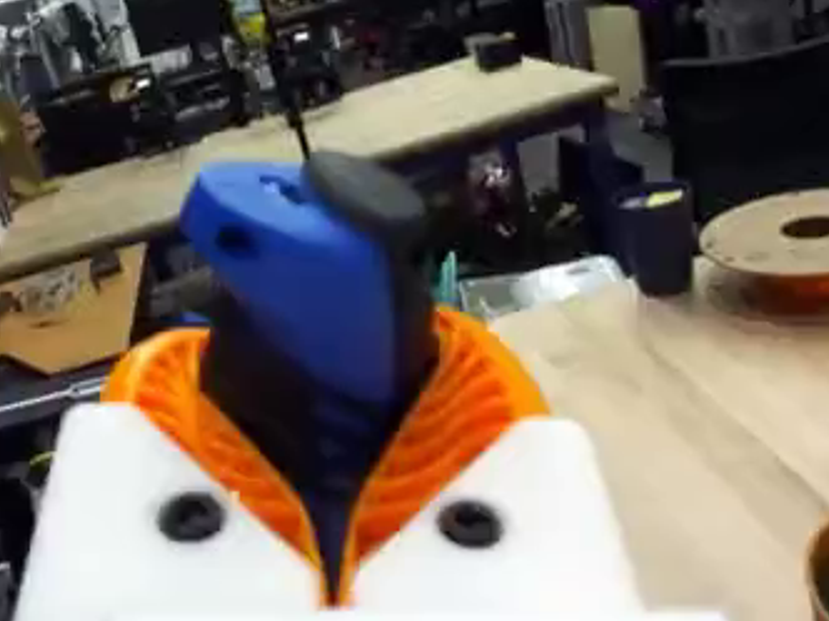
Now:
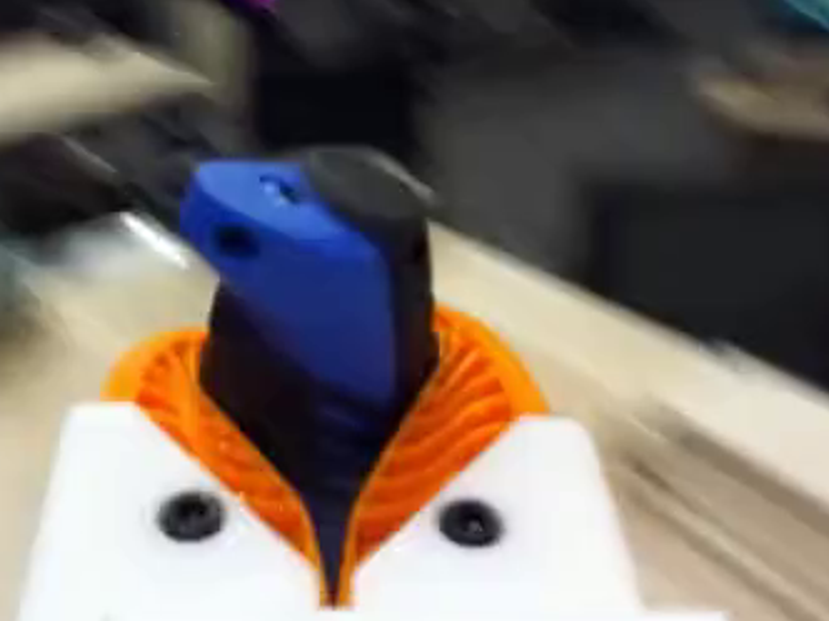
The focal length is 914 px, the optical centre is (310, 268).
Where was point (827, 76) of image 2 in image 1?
out of view
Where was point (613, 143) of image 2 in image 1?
out of view
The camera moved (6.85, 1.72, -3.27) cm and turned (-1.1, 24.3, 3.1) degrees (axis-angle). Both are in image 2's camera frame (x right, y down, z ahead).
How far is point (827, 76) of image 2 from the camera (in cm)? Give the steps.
Same point in image 1: out of view, so can't triangulate
Estimated depth: about 309.6 cm
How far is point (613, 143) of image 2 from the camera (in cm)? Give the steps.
Same point in image 1: out of view, so can't triangulate
Estimated depth: about 358.0 cm
